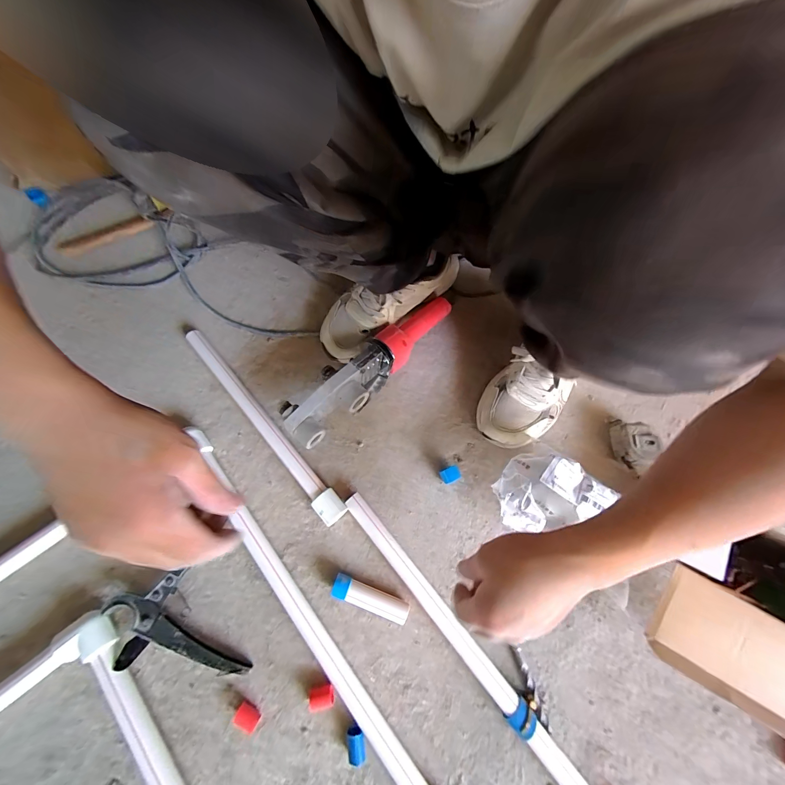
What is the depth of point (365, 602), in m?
0.422
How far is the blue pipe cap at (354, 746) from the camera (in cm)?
38.5
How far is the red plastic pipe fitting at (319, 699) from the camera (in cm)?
39.7
